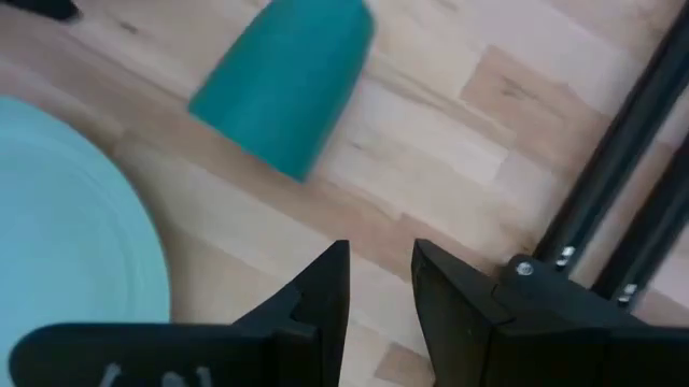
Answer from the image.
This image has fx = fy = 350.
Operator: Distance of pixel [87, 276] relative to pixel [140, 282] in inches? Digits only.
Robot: 1.9
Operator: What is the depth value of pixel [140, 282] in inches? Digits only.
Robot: 8.6
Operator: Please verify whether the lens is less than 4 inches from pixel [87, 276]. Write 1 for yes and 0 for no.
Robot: 0
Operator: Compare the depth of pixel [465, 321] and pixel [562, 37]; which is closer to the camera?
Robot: pixel [465, 321]
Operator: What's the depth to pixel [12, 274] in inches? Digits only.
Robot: 9.0
